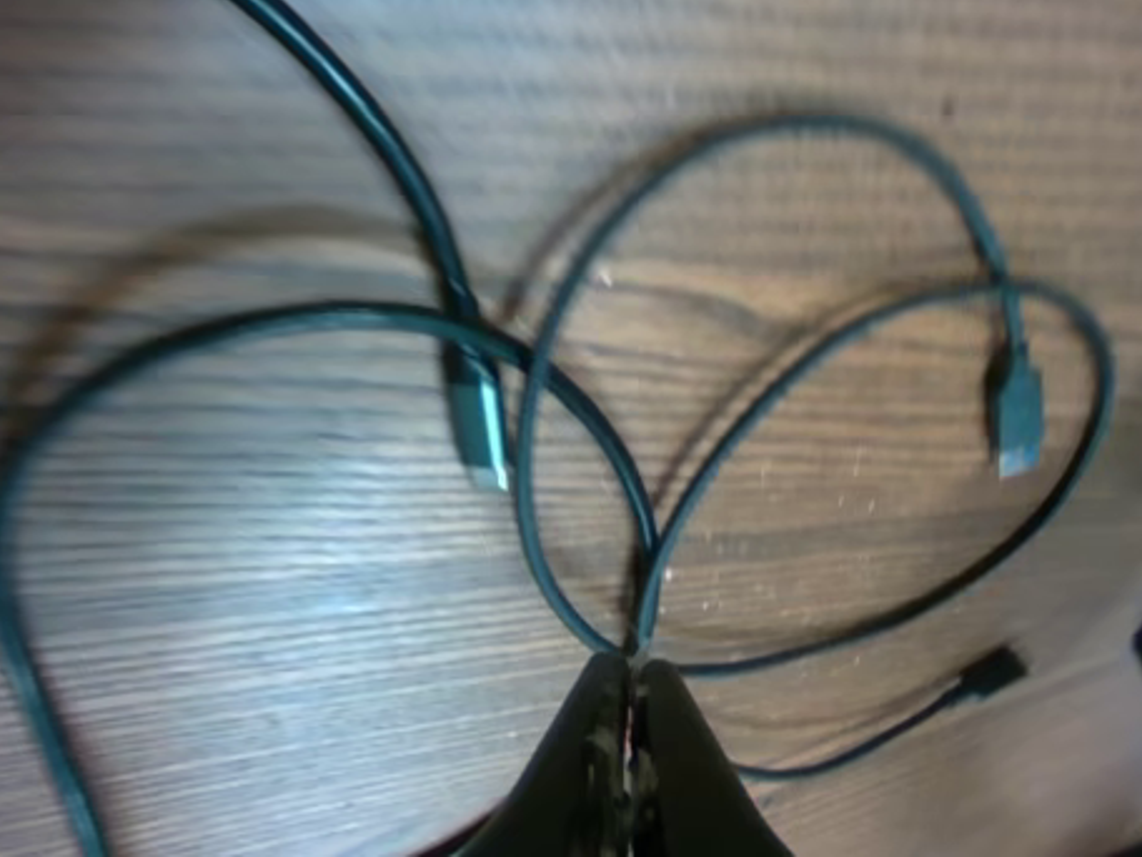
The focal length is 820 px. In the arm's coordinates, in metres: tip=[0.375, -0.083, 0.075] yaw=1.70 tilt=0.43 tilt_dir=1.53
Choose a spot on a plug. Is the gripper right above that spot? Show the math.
Plug: at (1015, 392)
Spot straight below the gripper: (476, 403)
Gap right in the image ≈ 0.147 m
Gap up in the image ≈ -0.030 m
Image right, in the arm's axes = (cos(yaw), sin(yaw)) = (cos(1.70), sin(1.70)) = (-0.129, 0.992)
Image up, in the arm's axes = (-sin(yaw), cos(yaw)) = (-0.992, -0.129)
Move = gap right · image right + gap up · image up = 0.147 · (-0.129, 0.992) + (-0.030) · (-0.992, -0.129) = (0.011, 0.150) m
New position = tip + move = (0.375, -0.083) + (0.011, 0.150) = (0.386, 0.067) m
Distance to move = √(0.011² + 0.150²) = 0.150 m
Lined up (within 0.02 m)? 0.150 ≥ 0.02, so no
